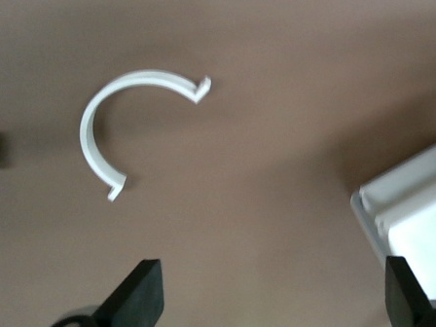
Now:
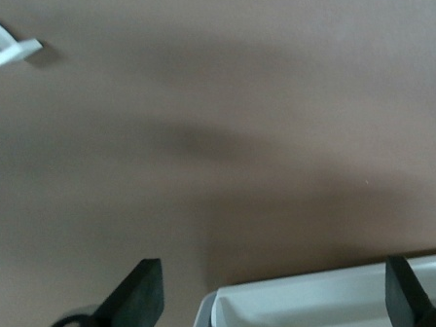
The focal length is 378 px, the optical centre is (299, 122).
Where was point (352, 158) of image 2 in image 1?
[418, 78]
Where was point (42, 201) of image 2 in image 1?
[234, 178]
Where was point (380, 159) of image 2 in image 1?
[435, 72]
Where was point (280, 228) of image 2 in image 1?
[385, 138]
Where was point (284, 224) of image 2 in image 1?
[386, 135]
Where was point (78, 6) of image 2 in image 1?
[226, 47]
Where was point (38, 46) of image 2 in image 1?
[210, 81]
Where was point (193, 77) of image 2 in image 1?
[308, 64]
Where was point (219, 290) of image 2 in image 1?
[360, 189]
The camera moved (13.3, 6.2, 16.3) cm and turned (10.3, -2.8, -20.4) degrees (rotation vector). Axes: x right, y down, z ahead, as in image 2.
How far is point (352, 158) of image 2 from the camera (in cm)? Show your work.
Match in image 1: (418, 78)
Lens distortion: small
With the camera's turn undone = (418, 78) rotated by (-10.3, 2.8, 20.4) degrees = (435, 193)
Disparity in x = 435 - 352 = 83 px
Pixels from centre = 435 - 299 = 136 px
Depth = (focal length * move right - pixels from centre * move ahead) / disparity = (378 * 13.3 - 136 * 16.3) / 83 = (5027.4 - 2216.8) / 83 = 2810.6 / 83 = 33.9 cm
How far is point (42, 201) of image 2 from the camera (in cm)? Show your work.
Match in image 1: (234, 178)
Lens distortion: small
With the camera's turn undone = (234, 178) rotated by (-10.3, 2.8, 20.4) degrees = (222, 224)
Disparity in x = 222 - 42 = 180 px
Pixels from centre = 222 - 299 = -77 px
Depth = (focal length * move right - pixels from centre * move ahead) / disparity = (378 * 13.3 - (-77) * 16.3) / 180 = (5027.4 - (-1255.1)) / 180 = 6282.5 / 180 = 34.9 cm
